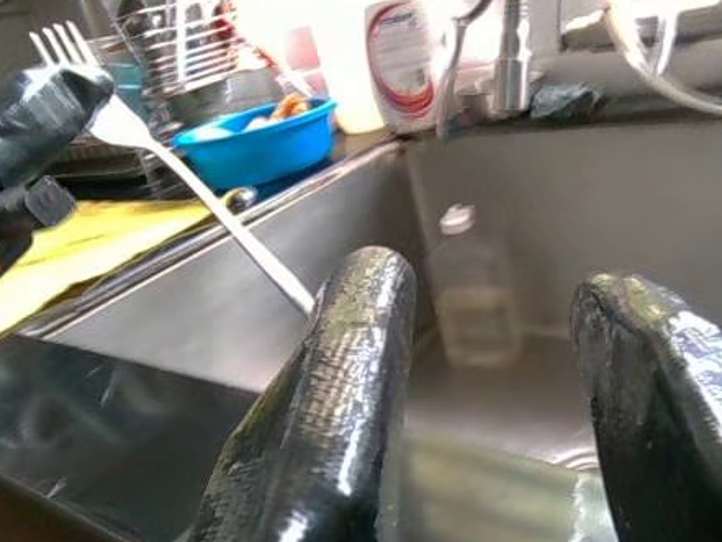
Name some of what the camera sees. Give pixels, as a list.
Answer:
- fork (179,169)

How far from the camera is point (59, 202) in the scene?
31.3 cm

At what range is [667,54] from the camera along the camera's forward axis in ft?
1.529

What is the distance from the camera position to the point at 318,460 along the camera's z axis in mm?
58

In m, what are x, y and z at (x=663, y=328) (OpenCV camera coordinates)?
(0.034, 0.006, 0.070)

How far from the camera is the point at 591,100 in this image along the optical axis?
55.4cm

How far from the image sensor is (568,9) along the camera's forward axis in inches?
22.01

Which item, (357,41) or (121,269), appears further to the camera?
(357,41)

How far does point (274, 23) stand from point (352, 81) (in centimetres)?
14.1

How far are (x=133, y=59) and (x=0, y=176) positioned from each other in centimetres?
45.0

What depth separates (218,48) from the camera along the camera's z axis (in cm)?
73.4

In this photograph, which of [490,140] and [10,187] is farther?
[490,140]

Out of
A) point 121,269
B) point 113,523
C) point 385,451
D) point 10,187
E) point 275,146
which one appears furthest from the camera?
point 275,146

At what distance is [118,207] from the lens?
2.245 ft

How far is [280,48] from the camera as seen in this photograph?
779 mm

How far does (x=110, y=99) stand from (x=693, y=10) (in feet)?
1.358

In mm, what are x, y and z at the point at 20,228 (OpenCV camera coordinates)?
(-149, -19, 305)

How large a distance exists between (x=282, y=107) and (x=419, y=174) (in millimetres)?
157
